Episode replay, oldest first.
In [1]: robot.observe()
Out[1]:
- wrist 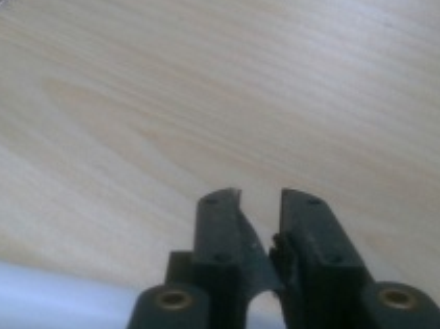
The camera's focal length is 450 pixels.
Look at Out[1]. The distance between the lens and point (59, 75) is 7.8 inches.
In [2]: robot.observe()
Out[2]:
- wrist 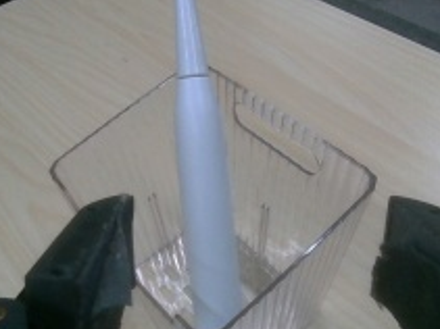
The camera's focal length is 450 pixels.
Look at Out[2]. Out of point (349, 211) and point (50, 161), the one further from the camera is point (50, 161).
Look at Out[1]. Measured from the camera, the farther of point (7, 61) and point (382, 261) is point (7, 61).
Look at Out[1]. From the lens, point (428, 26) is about 9.3 inches away.
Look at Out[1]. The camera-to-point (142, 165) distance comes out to 6.9 inches.
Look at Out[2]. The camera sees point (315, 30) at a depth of 17.7 inches.
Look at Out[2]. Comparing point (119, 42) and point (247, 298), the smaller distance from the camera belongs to point (247, 298).
